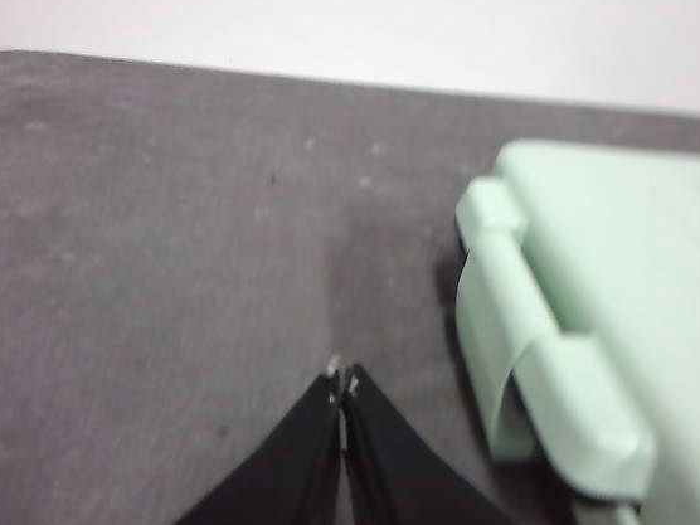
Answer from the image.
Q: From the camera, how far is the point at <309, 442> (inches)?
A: 3.5 inches.
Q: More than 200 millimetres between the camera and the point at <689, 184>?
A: Yes.
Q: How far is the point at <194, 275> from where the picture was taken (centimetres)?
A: 34.4 centimetres.
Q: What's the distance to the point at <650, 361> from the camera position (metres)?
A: 0.191 metres.
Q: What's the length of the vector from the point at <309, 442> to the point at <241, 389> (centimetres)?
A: 19.5 centimetres.
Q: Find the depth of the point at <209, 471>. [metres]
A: 0.238 metres.
